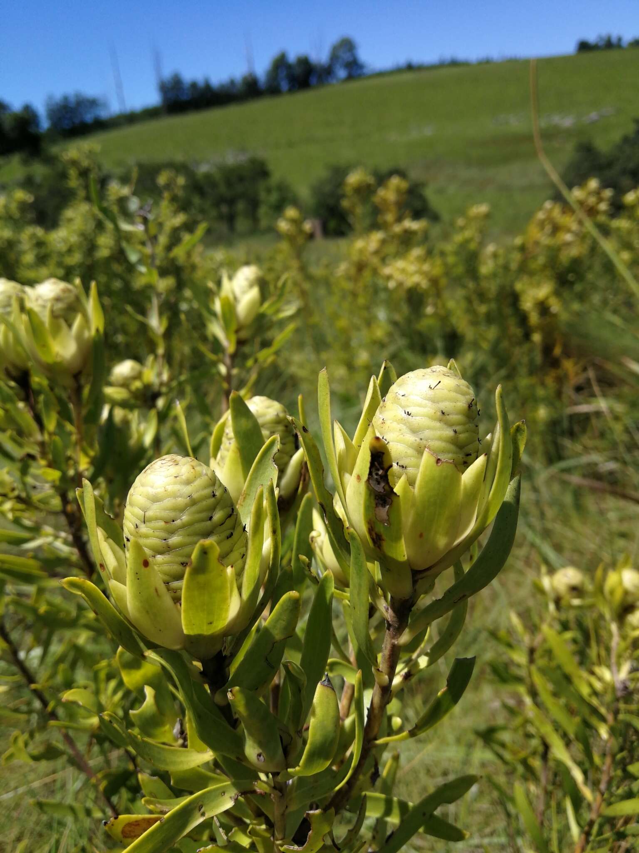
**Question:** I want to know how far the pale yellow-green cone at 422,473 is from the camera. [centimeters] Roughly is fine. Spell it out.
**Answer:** seventeen centimetres

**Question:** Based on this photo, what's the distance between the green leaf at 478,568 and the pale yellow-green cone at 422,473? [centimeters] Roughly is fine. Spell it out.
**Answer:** three centimetres

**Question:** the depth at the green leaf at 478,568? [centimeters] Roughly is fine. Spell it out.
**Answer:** eighteen centimetres

